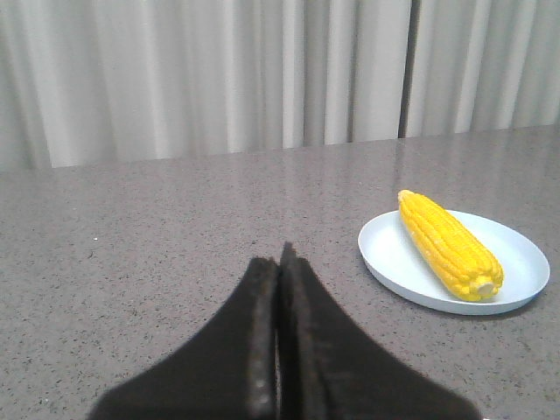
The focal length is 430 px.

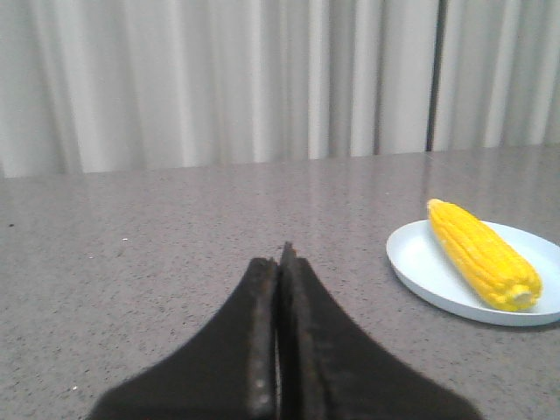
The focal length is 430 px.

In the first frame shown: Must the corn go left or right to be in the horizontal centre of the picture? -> left
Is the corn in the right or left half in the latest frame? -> right
